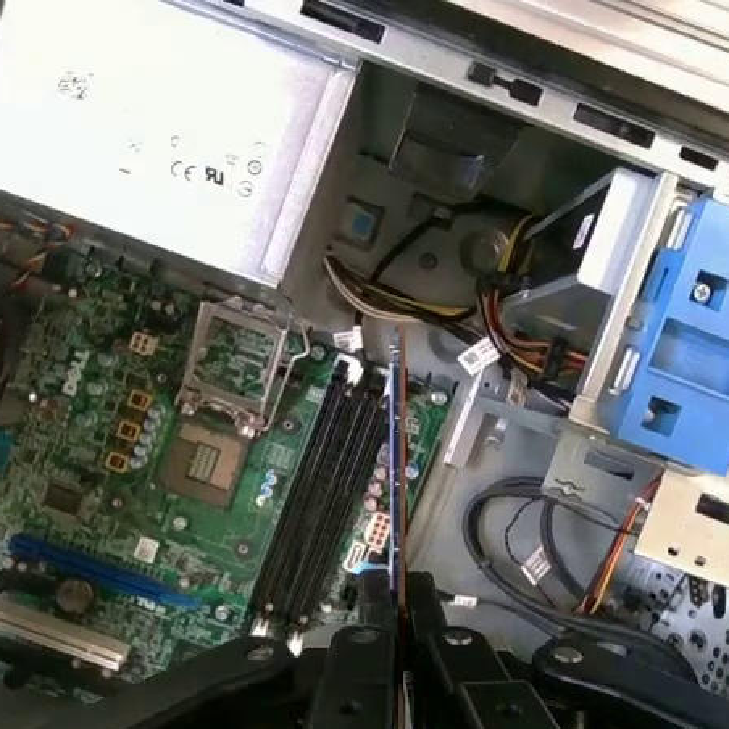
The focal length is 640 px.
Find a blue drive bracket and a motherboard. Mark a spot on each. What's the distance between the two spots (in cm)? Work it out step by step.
Blue drive bracket: at (712, 310), depth ≈ 20.2 cm
Motherboard: at (160, 410), depth ≈ 35.4 cm
Difference across the image ≈ 22.5 cm
Depth difference = 35.4 - 20.2 = 15.2 cm
Straight-line distance = √(difference across the image² + depth difference²) = √(22.5² + 15.2²) = 27.2 cm
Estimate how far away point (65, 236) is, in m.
0.299
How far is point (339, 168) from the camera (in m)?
0.260
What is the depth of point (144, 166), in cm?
20.9
